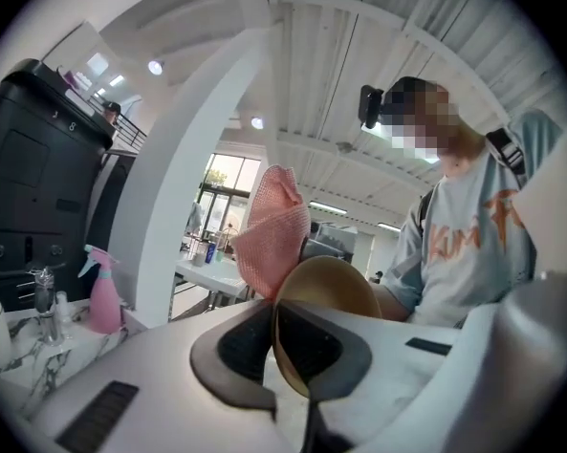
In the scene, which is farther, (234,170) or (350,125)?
(234,170)

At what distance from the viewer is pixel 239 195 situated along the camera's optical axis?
5324 millimetres

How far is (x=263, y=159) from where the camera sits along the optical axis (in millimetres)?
5261

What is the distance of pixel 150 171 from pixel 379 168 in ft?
9.45

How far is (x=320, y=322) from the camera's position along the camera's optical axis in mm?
72

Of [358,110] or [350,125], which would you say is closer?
[358,110]

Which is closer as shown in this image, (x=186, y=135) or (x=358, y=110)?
(x=186, y=135)

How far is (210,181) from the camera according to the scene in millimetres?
5361

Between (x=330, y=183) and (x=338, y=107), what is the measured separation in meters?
1.98

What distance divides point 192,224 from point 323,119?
2.15 metres

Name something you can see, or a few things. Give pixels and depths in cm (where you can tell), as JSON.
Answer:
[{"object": "pink spray bottle", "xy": [102, 295]}, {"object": "tan bowl", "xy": [339, 286], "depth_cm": 14.1}]

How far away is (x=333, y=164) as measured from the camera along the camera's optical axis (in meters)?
2.59

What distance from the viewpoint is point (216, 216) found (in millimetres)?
5229

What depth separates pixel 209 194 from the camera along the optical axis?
5368 millimetres

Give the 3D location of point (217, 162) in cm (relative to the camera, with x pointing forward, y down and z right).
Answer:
(538.8, -267.0, -271.2)

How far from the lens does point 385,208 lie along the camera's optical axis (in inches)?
147.64

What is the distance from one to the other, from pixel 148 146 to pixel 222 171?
222.51 inches

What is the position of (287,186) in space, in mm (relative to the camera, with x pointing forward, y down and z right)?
(110, -31, 3)
